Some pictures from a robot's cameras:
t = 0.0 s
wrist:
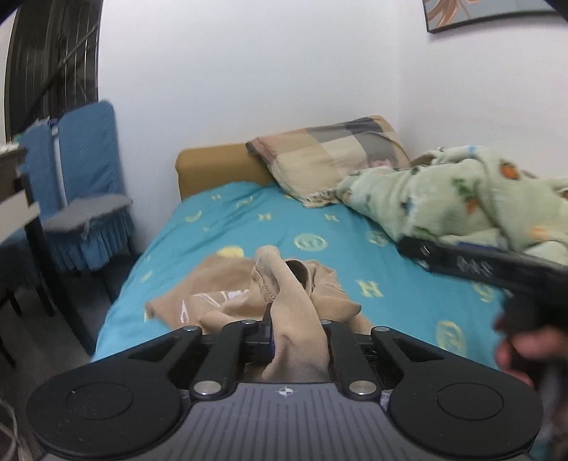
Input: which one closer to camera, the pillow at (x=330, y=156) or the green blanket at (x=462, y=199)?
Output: The green blanket
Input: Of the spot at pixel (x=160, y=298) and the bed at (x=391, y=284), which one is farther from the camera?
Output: The bed at (x=391, y=284)
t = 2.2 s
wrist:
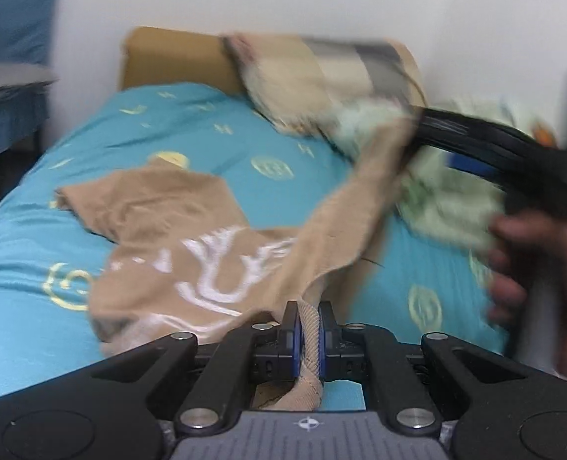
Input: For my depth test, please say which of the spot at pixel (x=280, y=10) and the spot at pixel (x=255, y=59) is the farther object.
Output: The spot at pixel (x=280, y=10)
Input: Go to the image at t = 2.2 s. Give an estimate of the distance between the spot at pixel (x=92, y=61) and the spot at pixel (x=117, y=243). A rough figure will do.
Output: Approximately 43 in
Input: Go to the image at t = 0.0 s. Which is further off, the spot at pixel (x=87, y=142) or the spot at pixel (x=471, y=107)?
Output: The spot at pixel (x=87, y=142)
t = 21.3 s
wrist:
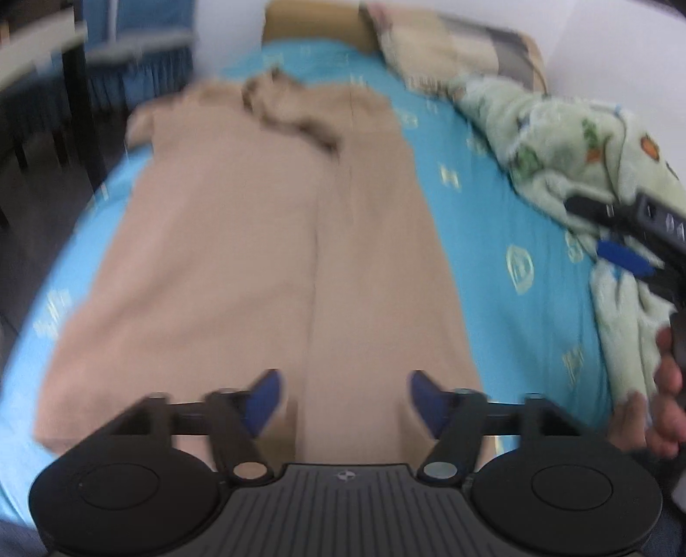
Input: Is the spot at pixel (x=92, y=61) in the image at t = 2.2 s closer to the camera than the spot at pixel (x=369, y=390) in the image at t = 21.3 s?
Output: Nope
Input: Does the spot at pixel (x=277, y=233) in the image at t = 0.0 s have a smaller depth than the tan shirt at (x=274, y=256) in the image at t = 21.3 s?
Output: Nope
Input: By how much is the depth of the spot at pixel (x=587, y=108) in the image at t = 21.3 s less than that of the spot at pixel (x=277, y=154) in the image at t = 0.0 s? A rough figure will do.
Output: 21 in
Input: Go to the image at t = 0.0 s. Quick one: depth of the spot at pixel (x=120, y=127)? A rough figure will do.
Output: Approximately 40 in
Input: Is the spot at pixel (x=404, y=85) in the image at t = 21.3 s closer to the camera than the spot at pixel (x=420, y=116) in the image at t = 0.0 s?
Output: Yep
